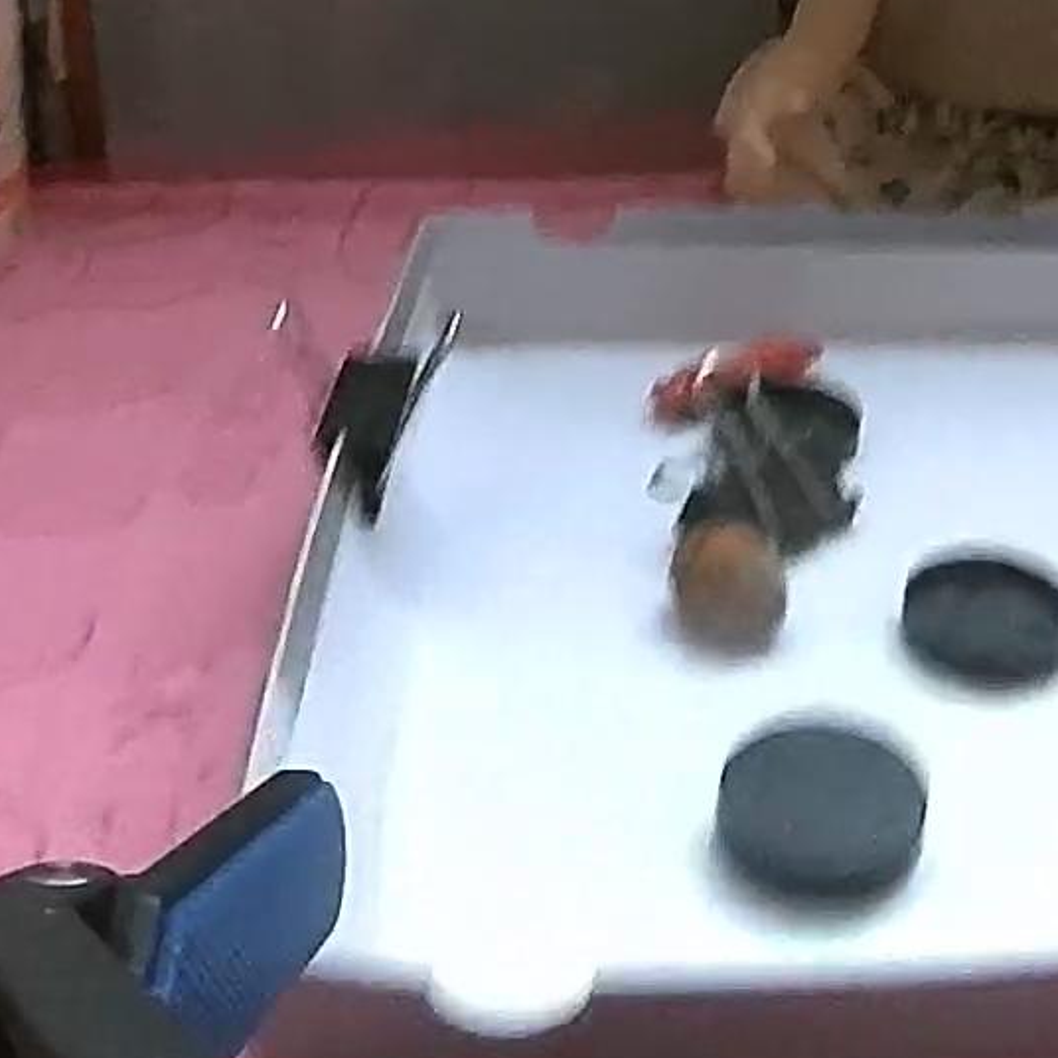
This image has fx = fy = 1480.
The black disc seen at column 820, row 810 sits 23 centimeters from the camera.
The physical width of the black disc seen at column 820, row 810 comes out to 3 centimeters.
